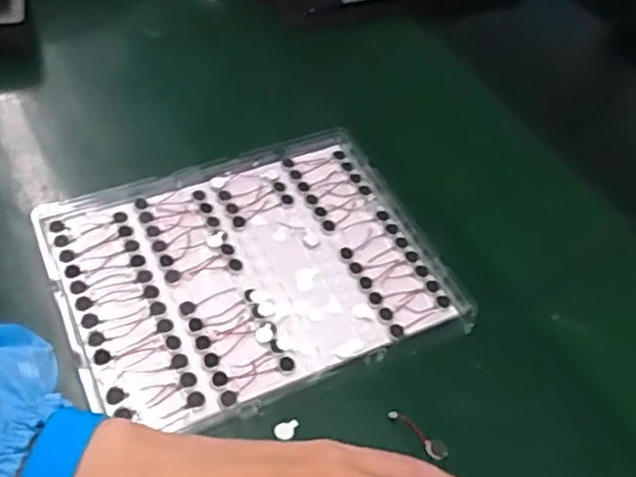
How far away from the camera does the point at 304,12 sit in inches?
22.88

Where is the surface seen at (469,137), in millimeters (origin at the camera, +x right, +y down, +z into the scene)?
(142, -94, 634)

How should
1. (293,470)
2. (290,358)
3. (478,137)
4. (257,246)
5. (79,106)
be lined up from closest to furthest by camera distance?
(293,470)
(290,358)
(257,246)
(79,106)
(478,137)

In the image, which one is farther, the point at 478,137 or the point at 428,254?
the point at 478,137

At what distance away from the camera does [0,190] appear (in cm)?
42.7

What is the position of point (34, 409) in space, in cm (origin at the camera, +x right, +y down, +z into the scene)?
(-11.3, 6.8, 26.8)

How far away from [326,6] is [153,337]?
1.165ft

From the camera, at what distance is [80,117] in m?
0.482

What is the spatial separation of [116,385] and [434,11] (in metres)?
0.442

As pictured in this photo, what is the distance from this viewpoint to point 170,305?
377 millimetres

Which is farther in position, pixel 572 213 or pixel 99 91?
pixel 572 213

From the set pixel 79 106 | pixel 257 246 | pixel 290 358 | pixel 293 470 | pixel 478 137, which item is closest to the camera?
pixel 293 470

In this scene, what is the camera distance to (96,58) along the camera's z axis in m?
0.532

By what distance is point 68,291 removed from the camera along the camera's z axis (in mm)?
372

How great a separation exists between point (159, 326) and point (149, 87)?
248mm

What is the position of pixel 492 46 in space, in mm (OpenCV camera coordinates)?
(162, -178, 628)

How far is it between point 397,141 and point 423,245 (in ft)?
0.709

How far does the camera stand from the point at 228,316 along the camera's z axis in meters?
0.375

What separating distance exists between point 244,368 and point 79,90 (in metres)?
0.271

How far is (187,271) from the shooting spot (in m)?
0.393

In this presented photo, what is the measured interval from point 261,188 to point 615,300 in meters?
0.400

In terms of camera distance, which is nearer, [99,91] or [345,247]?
[345,247]

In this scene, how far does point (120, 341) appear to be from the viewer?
0.358 metres
